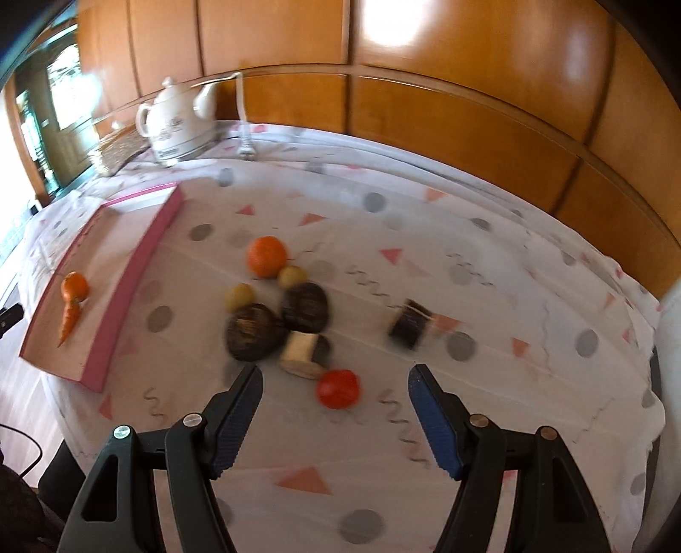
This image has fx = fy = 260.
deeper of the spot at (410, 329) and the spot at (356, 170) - the spot at (356, 170)
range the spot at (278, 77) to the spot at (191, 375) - 50.6 cm
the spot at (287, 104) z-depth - 39.8 cm
